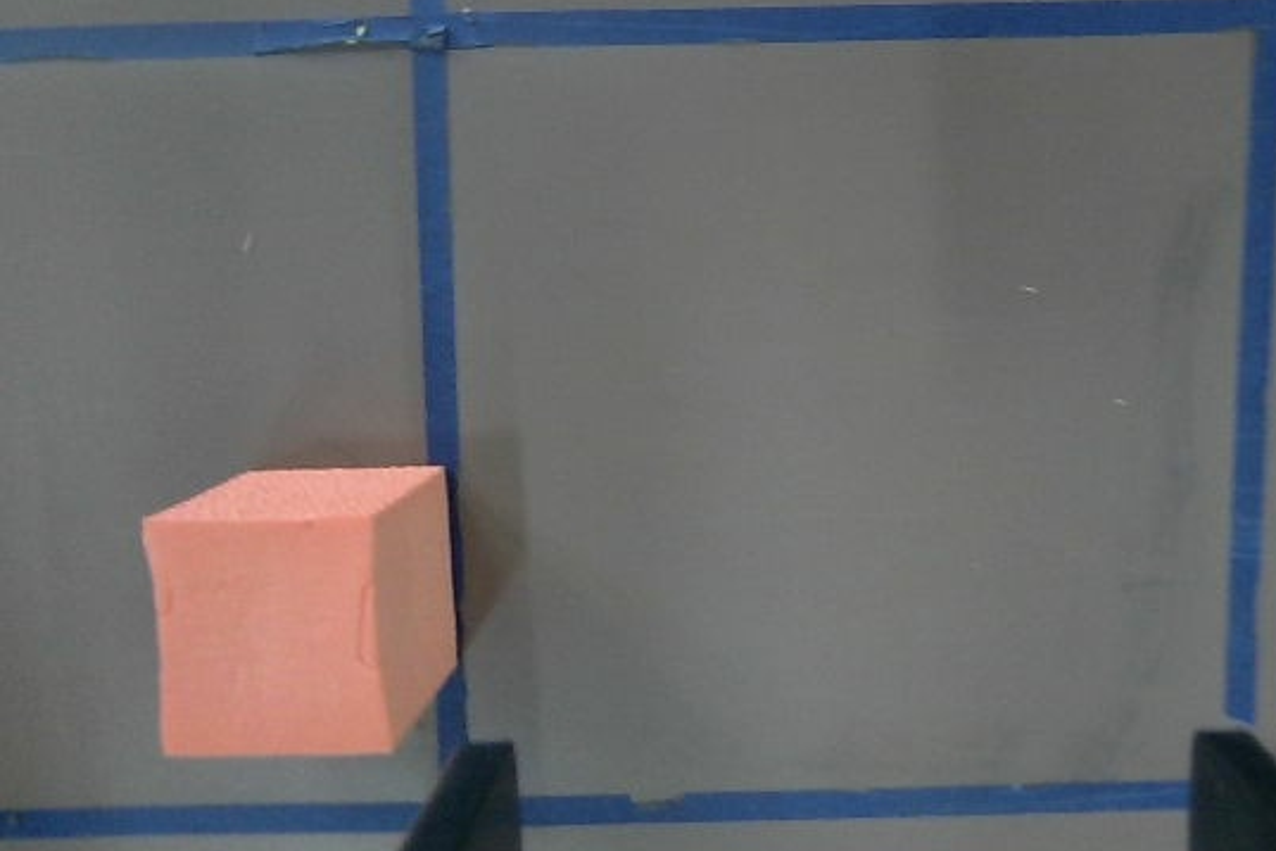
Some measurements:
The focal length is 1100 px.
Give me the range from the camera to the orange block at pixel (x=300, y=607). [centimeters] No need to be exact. 27 cm
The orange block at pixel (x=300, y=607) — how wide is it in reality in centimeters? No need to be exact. 8 cm
